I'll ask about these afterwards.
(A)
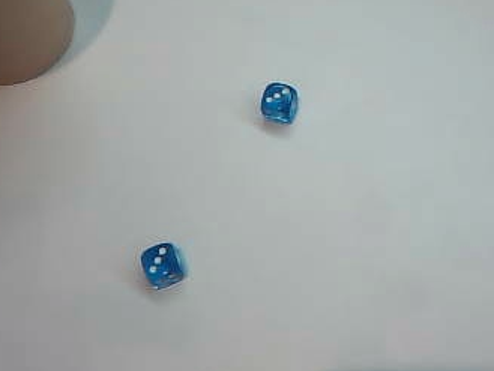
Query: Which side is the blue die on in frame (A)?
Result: left
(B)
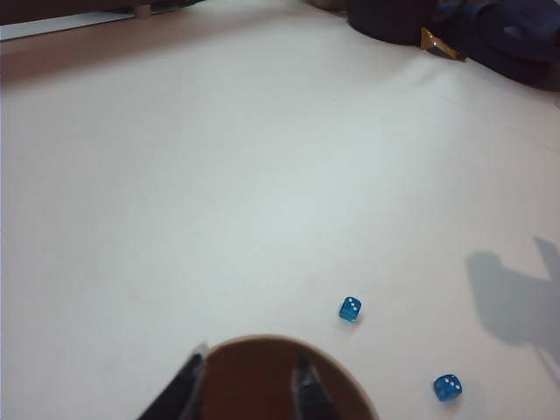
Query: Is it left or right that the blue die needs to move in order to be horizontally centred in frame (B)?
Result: left
